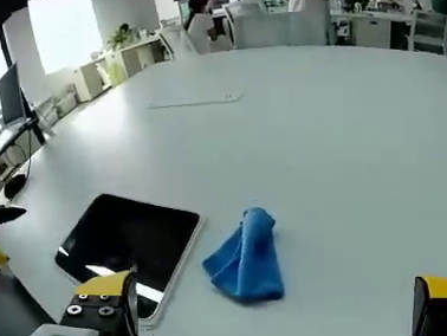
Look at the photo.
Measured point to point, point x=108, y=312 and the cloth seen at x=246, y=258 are seven inches apart.
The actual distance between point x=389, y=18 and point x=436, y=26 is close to twenty-eight inches.
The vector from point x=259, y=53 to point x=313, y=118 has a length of twenty-seven inches.
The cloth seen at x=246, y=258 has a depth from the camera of nine inches.
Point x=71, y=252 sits thirteen inches from the camera.
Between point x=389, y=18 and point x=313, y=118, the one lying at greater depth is point x=389, y=18.
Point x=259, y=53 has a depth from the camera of forty inches.
